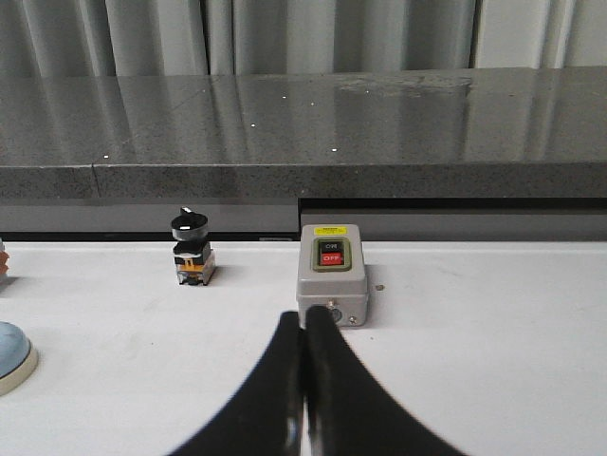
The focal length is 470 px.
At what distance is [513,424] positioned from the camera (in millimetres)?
305

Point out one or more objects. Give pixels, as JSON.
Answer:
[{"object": "bell", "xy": [11, 351]}]

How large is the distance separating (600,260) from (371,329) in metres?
0.27

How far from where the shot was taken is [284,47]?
3.533ft

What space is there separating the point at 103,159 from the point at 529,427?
0.47m

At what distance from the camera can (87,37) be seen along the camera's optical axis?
1038mm

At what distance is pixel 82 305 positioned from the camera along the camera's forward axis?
0.44 metres

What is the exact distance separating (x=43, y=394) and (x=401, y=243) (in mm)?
363

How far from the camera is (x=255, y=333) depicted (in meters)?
0.40

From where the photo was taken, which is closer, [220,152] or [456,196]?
[456,196]

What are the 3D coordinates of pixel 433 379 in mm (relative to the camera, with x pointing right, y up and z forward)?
(97, -118, 342)

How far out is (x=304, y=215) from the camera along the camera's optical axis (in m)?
0.53

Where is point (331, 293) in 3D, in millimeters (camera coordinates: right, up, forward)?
(25, -62, 380)

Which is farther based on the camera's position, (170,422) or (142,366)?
(142,366)

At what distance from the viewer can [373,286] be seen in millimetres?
451

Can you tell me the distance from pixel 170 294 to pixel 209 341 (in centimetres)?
8.3

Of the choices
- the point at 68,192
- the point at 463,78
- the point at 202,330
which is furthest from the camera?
the point at 463,78

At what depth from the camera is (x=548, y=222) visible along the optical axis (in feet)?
1.67
